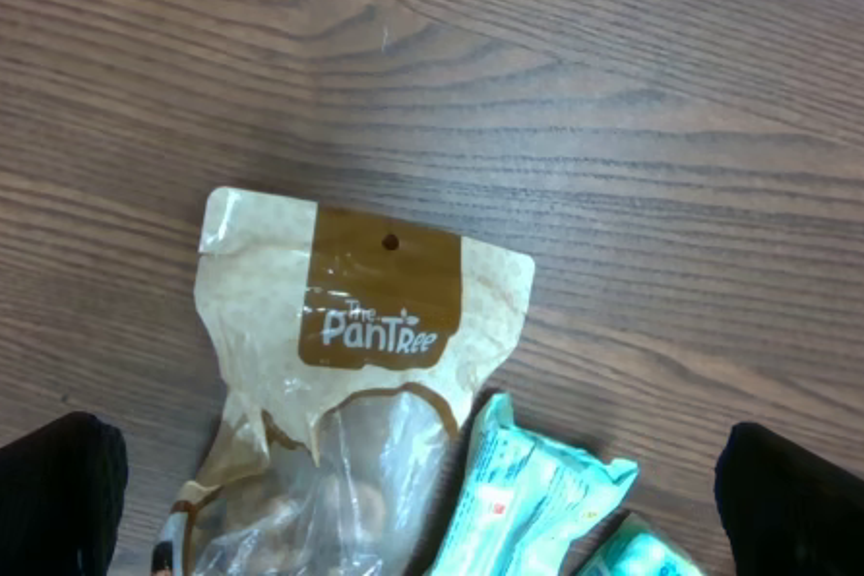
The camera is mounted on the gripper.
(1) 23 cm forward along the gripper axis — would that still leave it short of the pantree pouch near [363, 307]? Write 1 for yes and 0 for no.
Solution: 0
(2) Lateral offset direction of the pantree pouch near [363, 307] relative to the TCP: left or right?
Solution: left
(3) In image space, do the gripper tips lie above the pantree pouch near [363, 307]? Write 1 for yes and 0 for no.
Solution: 0
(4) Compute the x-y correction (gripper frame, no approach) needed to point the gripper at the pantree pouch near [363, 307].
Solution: left 2.0 cm / down 6.8 cm
